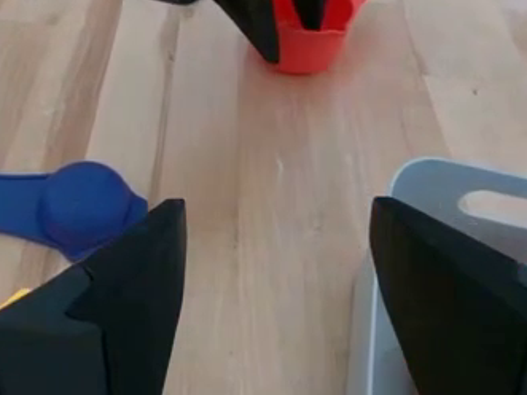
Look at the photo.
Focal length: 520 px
The gap from the gripper tips to the red cup at <311, 46> is around twenty-six centimetres.
